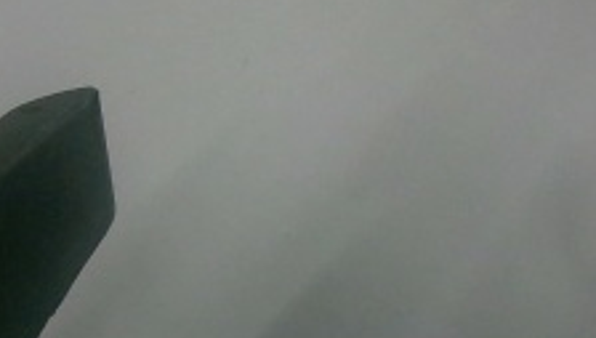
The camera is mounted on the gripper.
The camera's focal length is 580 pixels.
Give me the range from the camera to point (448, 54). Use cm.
16 cm
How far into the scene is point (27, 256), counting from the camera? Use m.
0.08 m
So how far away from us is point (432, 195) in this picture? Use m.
0.13 m
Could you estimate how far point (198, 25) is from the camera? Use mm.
181 mm
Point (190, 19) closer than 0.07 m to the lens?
Nope
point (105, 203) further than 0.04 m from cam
Yep
